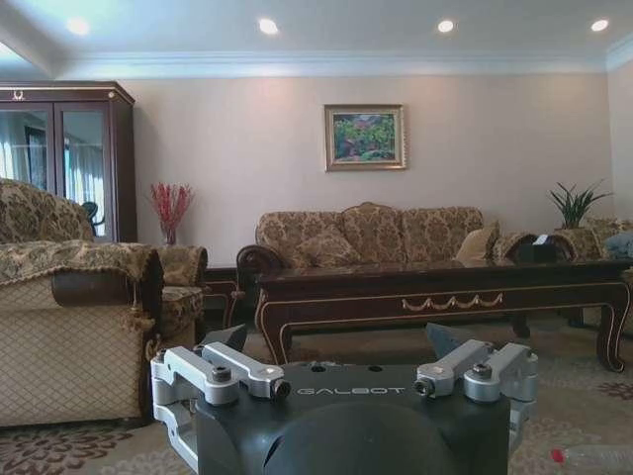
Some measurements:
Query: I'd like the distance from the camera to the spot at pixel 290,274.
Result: 176.6cm.
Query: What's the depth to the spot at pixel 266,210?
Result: 366.2cm.
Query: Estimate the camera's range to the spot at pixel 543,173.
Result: 385.1cm.
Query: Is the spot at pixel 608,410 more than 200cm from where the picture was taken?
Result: No.
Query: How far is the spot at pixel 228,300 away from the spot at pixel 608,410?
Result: 221.4cm.
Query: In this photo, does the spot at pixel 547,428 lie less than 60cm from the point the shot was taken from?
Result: No.
